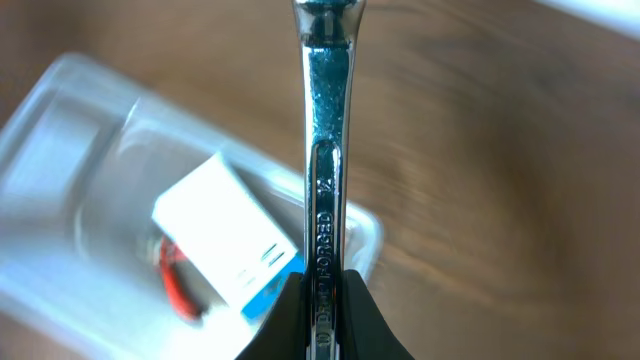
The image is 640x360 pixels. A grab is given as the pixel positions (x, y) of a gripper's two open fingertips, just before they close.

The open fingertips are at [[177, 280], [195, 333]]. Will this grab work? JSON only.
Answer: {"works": false, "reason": "slips"}

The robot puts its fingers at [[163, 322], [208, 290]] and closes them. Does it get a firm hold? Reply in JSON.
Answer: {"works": true}

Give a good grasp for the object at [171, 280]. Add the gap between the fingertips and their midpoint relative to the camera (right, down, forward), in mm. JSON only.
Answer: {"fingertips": [[166, 309], [193, 287]], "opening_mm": 36, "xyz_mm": [-143, 126, 338]}

